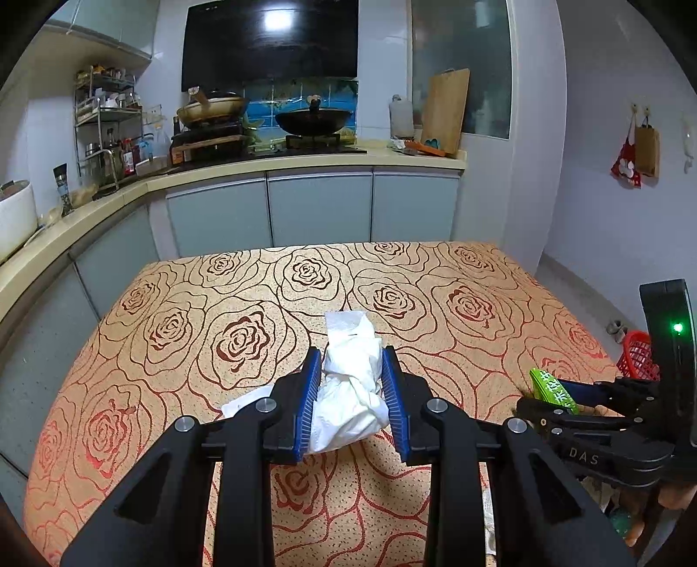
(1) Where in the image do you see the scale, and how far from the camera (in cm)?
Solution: I can't find the scale in this picture.
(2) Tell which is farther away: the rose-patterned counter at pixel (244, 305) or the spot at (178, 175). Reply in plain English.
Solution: Of the rose-patterned counter at pixel (244, 305) and the spot at (178, 175), the one farther from the camera is the spot at (178, 175).
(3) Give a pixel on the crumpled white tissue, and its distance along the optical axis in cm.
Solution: (351, 393), 10.0cm
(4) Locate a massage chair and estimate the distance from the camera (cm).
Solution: I can't find the massage chair in this picture.
